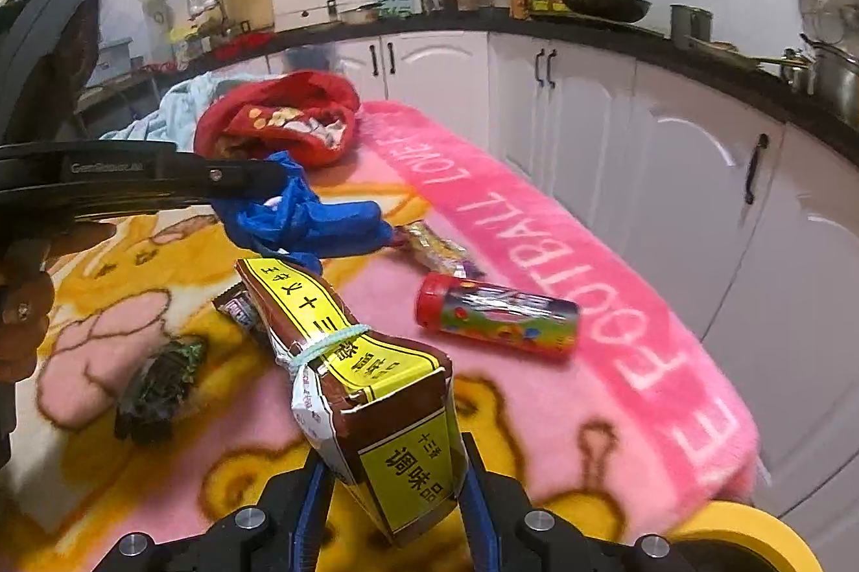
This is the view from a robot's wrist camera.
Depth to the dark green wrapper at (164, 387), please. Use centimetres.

20.2 cm.

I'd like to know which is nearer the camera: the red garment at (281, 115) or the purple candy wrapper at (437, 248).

The purple candy wrapper.

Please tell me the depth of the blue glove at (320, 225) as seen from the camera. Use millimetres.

164 mm.

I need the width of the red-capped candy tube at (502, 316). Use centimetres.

3.2 cm.

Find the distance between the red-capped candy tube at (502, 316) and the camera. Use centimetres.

20.6 cm.

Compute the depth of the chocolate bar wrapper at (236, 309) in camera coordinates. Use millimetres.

247 mm.

